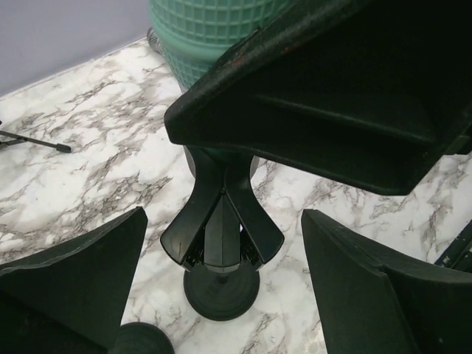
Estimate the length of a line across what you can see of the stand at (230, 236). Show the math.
Real size ≈ 4.7 cm
Edge pixels: (173, 219), (277, 251)
Size in the image = √((277 - 173)² + (251 - 219)²) = 109 px
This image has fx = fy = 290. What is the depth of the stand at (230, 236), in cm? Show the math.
Distance from the camera = focal length × real size / size in the image = 290 × 4.7 / 109 = 12.5 cm
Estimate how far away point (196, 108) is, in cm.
8.8
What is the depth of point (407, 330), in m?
0.062
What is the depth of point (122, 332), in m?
0.371
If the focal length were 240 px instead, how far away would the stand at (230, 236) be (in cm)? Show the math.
Distance from the camera = focal length × real size / size in the image = 240 × 4.7 / 109 = 10.3 cm
